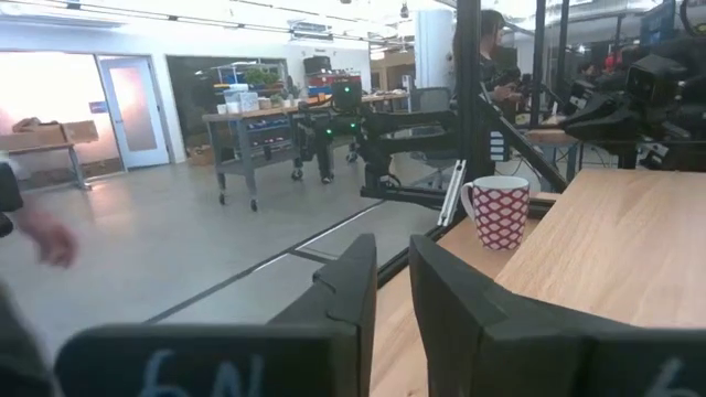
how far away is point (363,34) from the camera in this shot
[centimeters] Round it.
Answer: Close to 528 centimeters.
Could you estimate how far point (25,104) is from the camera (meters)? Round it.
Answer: 4.24 meters or so.
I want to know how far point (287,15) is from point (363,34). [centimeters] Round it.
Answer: I get 114 centimeters.
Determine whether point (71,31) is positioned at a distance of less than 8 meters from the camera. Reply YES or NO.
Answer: YES
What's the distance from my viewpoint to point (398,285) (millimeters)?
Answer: I'd estimate 506 millimeters.
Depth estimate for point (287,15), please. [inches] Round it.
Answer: Roughly 205 inches from the viewpoint.
